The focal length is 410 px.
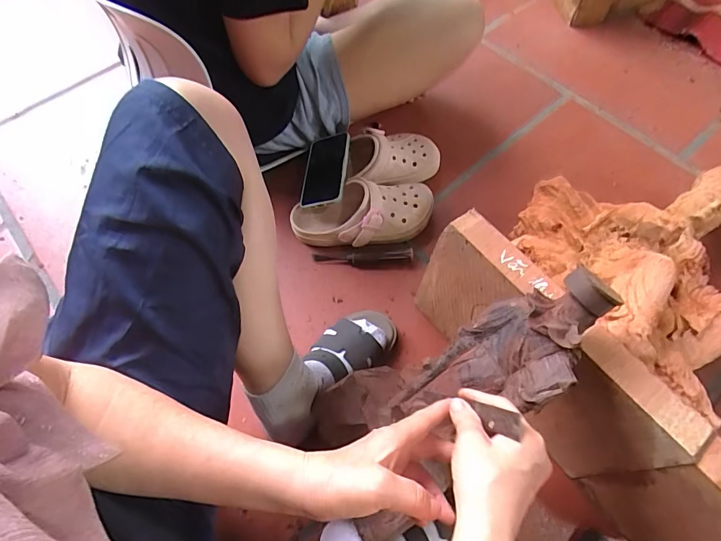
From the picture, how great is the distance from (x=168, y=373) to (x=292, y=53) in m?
0.589

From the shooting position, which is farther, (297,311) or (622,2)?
(622,2)

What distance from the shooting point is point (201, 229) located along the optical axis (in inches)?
13.00

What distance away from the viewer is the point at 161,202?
0.325 m

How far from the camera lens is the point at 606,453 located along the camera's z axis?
1.554 ft

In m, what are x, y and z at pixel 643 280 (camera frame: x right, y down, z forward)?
(0.332, 0.011, 0.482)

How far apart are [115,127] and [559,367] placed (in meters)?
0.426

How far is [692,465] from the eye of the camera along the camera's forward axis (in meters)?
0.368

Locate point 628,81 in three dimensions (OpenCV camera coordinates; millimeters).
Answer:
(595, -422, 916)

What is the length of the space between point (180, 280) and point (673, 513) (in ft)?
1.742

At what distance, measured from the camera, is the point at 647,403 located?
38.2 centimetres

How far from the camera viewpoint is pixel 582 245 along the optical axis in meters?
0.557

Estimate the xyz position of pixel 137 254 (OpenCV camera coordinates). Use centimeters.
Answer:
(-17.6, -1.3, 32.4)

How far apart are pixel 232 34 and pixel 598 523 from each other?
80.9 cm

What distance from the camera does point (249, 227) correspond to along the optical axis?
0.396 m

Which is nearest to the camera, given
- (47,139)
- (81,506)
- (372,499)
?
(81,506)

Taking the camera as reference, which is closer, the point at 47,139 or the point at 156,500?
the point at 156,500

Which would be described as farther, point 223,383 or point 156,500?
point 223,383

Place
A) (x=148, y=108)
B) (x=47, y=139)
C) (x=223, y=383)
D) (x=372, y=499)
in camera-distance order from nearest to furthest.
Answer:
1. (x=372, y=499)
2. (x=148, y=108)
3. (x=223, y=383)
4. (x=47, y=139)

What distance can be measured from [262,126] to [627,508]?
763mm

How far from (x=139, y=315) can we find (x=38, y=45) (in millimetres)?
1108

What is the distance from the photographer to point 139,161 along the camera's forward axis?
12.63 inches

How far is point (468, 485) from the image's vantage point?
0.295m
